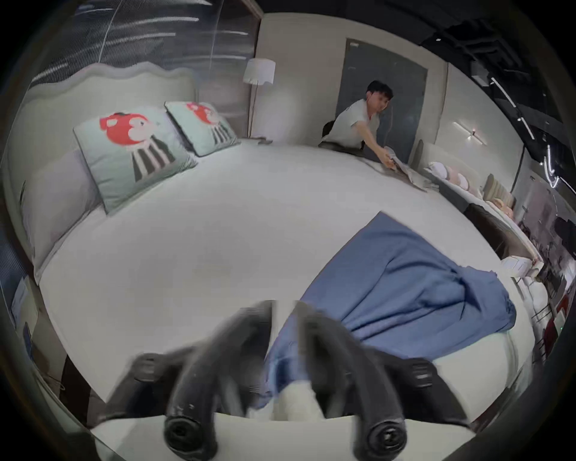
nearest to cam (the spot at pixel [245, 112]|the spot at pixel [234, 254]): spot at pixel [234, 254]
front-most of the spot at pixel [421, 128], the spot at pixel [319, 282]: spot at pixel [319, 282]
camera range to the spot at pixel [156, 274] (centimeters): 21.0
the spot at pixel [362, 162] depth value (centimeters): 96.8
